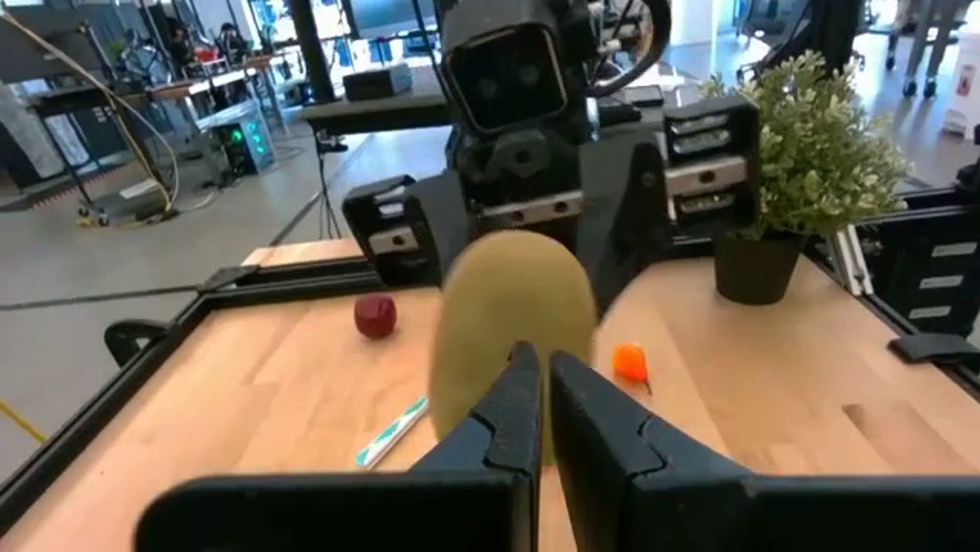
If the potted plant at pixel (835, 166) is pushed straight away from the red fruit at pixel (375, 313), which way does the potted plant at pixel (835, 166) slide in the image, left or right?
Right
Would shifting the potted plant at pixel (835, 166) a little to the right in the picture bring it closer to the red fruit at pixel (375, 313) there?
No
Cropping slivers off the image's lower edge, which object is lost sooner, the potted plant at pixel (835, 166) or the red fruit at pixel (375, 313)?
The red fruit
